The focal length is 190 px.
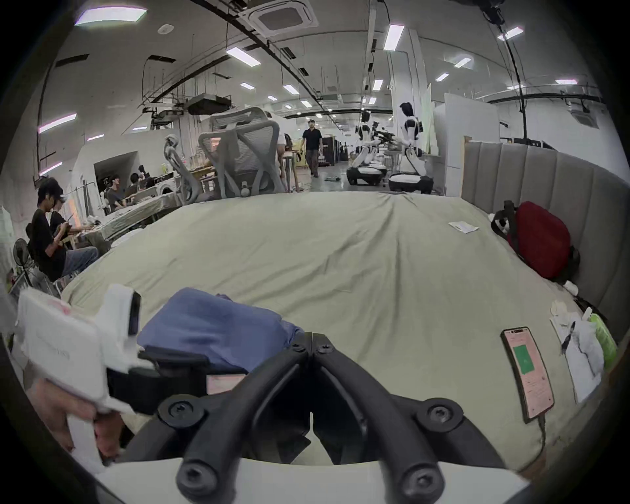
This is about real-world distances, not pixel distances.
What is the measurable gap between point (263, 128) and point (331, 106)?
286.18 inches

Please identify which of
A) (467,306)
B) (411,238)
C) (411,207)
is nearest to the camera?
(467,306)

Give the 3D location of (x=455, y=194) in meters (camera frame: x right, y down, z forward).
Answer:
(2.266, -0.928, 2.367)

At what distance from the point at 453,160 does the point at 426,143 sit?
683 millimetres

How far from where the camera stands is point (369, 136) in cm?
299.9

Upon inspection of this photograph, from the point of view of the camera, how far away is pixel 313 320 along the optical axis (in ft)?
0.883

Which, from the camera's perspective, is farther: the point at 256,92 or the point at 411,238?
the point at 256,92

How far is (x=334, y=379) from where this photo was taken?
0.066 metres

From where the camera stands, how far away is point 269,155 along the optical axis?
1.056 meters

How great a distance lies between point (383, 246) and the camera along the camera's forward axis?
1.448 ft

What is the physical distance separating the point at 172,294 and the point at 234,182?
39.05 inches

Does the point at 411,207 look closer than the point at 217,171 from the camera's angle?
Yes

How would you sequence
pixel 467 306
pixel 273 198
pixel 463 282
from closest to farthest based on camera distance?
1. pixel 467 306
2. pixel 463 282
3. pixel 273 198

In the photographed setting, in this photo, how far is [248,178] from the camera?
1118 millimetres

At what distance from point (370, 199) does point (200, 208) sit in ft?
3.295

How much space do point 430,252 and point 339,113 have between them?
24.976ft

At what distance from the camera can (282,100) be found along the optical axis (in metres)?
5.757

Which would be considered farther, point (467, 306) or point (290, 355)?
point (467, 306)

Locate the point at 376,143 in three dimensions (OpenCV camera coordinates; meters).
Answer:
(1.132, -2.010, 2.951)

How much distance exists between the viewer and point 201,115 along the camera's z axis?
486.6 cm

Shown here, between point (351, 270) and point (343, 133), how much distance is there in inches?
287.27

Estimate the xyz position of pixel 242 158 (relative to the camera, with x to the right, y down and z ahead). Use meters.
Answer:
(-0.452, -0.579, 1.012)

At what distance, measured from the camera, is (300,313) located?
0.925 feet
